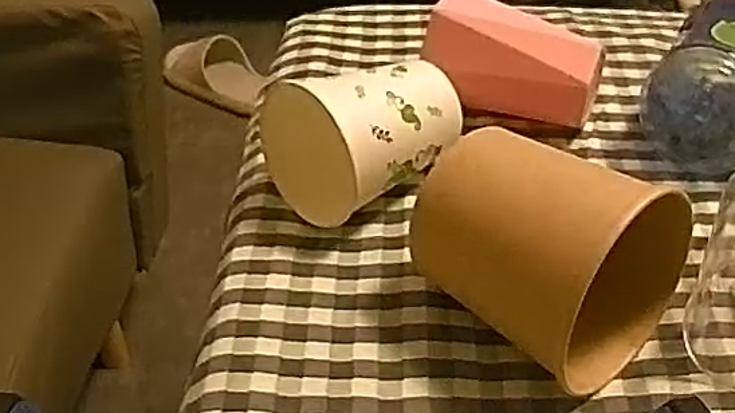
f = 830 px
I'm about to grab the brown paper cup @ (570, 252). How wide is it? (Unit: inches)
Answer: 3 inches wide.
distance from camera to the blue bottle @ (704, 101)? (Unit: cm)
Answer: About 41 centimeters from the camera.
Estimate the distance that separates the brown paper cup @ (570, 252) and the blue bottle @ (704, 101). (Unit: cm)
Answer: About 18 centimeters, straight-line.
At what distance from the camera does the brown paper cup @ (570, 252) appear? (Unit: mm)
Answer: Roughly 281 millimeters.
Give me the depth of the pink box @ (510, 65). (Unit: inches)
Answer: Roughly 18 inches.
